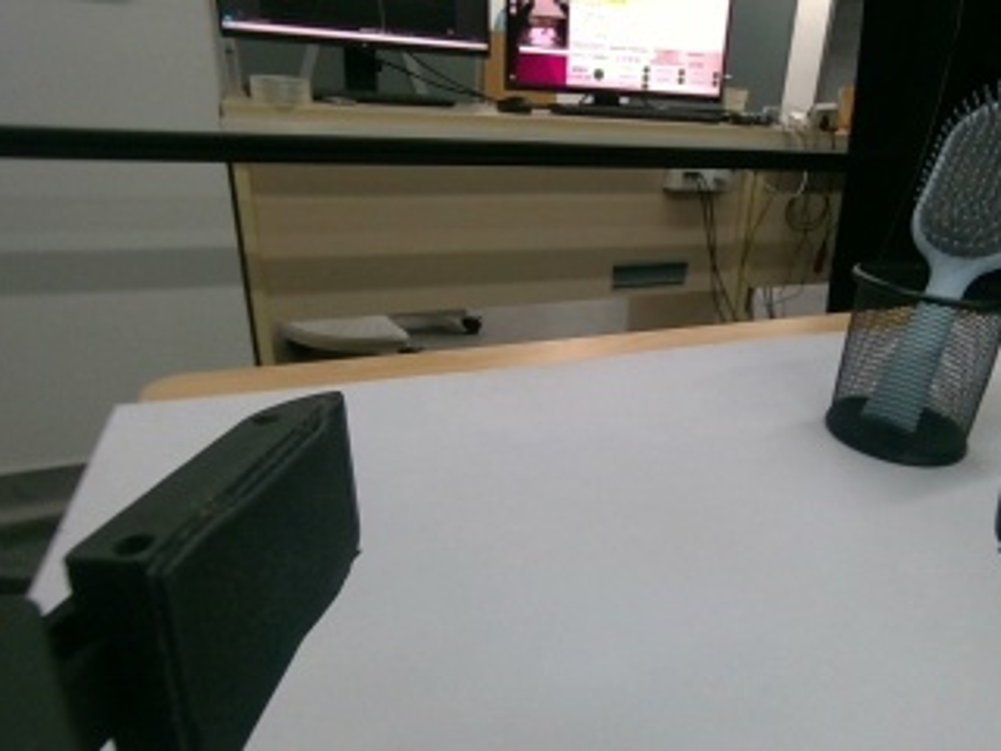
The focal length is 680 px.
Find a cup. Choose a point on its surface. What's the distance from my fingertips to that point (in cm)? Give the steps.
Where the fingertips would meet: pixel (659, 420), depth ≈ 11.4 cm
Cup: pixel (924, 445), depth ≈ 37.9 cm
Ahead = object depth − fingertip depth = 37.9 − 11.4 = 26.5 cm
Right of the fingertips ≈ 17.1 cm
Down from the fingertips ≈ 3.2 cm
Total distance = √(ahead² + right² + down²) = √(26.5² + 17.1² + 3.2²) = 31.7 cm
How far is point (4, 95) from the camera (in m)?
1.04
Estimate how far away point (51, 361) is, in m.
1.21
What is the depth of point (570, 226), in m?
1.58
